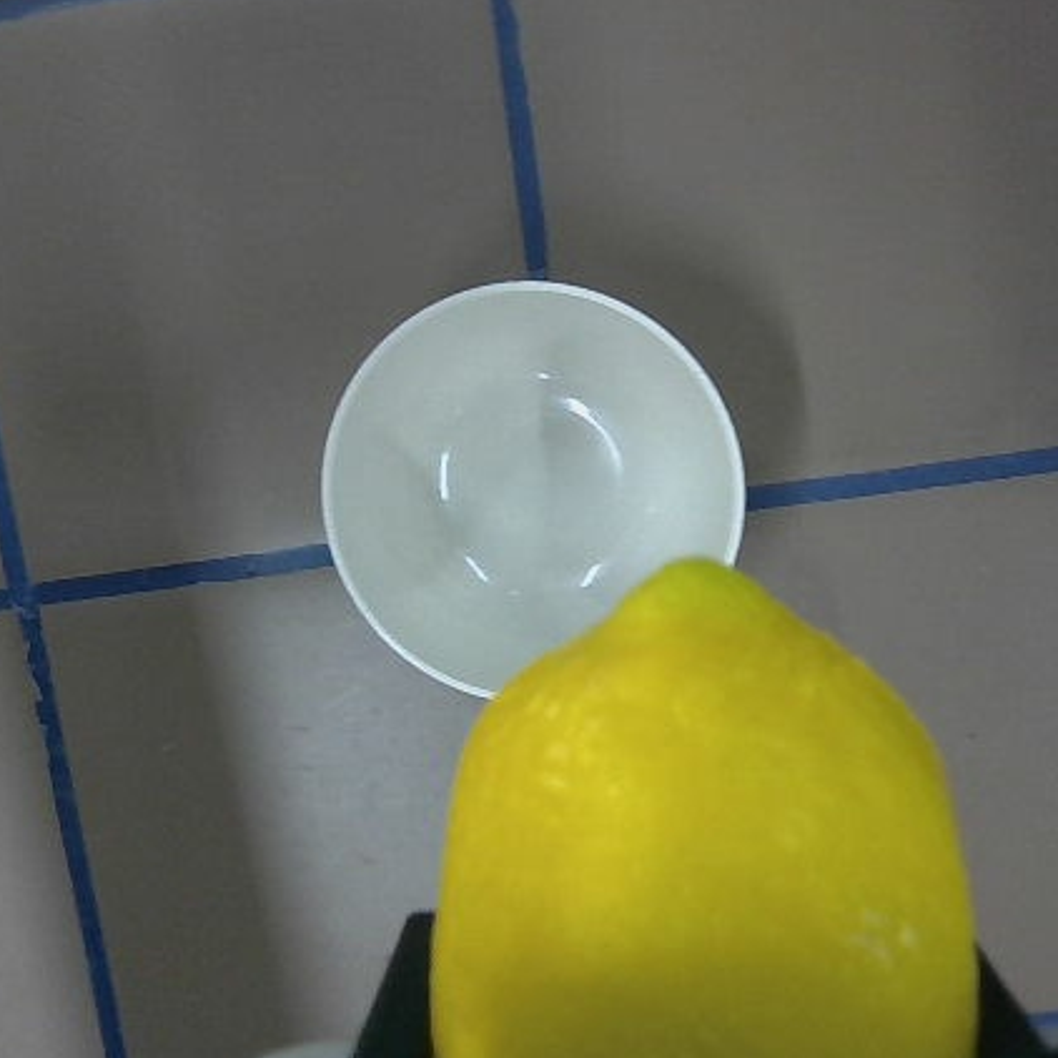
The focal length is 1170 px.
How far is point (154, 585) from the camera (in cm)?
49.9
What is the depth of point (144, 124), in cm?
47.4
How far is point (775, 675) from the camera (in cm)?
13.3
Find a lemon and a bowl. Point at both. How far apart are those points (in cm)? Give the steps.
Lemon: at (703, 933), depth ~ 11.7 cm
Bowl: at (530, 447), depth ~ 47.7 cm
Difference across the image ~ 8.7 cm
Depth difference = 47.7 - 11.7 = 36.0 cm
Straight-line distance = sqrt(difference across the image**2 + depth difference**2) = sqrt(8.7**2 + 36.0**2) = 37.0 cm
